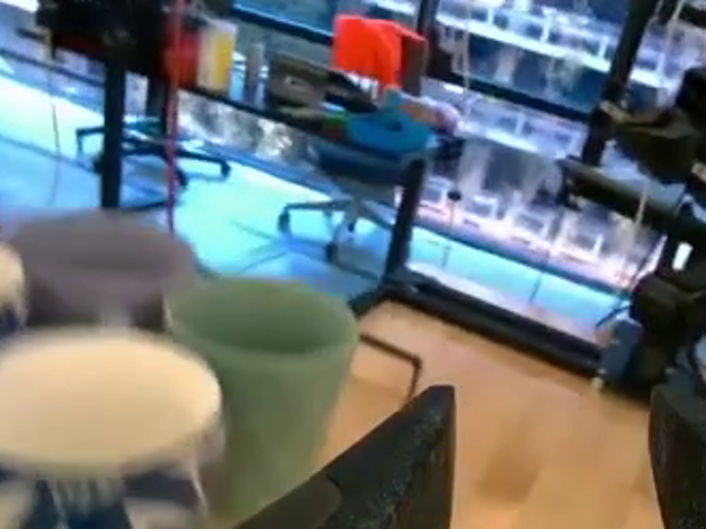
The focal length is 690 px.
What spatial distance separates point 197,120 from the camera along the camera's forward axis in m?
4.042

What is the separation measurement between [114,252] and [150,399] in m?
0.179

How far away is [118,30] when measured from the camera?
248.8cm

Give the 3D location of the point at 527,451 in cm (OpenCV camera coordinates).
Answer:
(18.2, 19.5, 69.6)

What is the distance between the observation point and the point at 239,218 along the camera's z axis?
3.649 metres

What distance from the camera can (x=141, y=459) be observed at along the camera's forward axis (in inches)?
8.93

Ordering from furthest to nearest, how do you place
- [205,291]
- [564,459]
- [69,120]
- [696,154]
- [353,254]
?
[69,120] > [353,254] > [564,459] > [696,154] > [205,291]

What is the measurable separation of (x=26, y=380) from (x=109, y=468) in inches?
2.10

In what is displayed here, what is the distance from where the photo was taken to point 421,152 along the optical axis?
2.362m

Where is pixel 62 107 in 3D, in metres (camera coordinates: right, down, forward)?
(-1.545, -0.852, 4.159)

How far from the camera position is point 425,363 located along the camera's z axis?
2.728 ft

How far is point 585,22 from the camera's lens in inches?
128.79

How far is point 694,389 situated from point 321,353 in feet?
2.245

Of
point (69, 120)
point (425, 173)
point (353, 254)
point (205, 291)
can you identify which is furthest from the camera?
point (69, 120)

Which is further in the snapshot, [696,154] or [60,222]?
[696,154]

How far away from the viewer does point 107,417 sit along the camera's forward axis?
0.795 ft

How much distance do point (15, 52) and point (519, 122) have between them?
292.7cm

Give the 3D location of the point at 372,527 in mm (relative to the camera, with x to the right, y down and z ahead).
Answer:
(2, 24, 63)

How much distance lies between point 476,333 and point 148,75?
1.976 m

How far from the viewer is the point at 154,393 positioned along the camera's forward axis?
258 mm

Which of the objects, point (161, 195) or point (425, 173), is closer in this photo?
point (425, 173)

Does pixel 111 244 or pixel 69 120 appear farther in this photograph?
pixel 69 120

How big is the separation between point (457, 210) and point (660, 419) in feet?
11.553
